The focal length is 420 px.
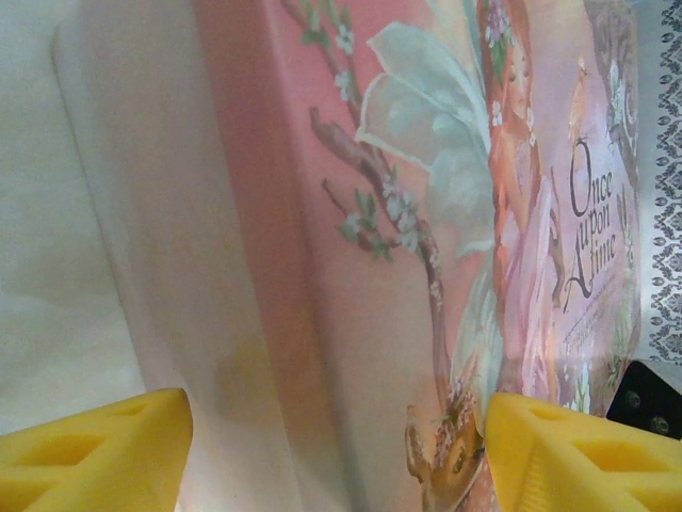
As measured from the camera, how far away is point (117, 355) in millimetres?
118

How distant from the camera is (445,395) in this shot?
3.16 inches

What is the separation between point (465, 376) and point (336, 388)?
1.38 inches

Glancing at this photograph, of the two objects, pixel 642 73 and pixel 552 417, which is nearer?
pixel 552 417

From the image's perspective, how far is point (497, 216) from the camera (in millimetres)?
95

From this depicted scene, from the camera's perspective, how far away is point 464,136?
8.3 cm

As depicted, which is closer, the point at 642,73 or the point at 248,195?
the point at 248,195

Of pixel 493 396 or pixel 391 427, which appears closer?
pixel 391 427

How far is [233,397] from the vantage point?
0.268 feet

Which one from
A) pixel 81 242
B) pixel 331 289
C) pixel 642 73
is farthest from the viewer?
pixel 642 73

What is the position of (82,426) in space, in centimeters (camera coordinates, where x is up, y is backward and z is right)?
(-2.9, -7.3, -4.4)

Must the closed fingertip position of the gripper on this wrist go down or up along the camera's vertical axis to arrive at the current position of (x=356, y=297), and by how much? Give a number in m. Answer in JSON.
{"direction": "up", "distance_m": 0.029}

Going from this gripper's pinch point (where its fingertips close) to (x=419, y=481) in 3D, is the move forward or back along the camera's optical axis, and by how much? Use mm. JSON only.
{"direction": "back", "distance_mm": 18}

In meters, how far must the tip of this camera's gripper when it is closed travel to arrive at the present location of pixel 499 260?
0.050

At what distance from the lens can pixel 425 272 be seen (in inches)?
2.90

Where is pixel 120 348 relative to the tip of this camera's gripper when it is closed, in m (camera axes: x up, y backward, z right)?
(0.009, -0.025, -0.061)

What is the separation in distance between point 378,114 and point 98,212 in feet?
0.275

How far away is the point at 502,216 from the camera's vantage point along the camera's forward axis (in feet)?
0.320

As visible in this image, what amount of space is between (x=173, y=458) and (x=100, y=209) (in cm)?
6.5

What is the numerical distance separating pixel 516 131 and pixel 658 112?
27.50 inches

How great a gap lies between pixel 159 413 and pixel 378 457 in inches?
1.67

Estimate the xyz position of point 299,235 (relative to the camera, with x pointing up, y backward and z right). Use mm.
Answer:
(3, -60, -5)

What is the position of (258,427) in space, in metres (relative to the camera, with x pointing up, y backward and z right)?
(-0.031, -0.078, -0.014)

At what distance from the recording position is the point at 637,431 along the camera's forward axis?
0.237 feet

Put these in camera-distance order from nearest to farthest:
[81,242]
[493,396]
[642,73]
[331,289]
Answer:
[331,289] → [493,396] → [81,242] → [642,73]

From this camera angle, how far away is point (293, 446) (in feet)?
0.233
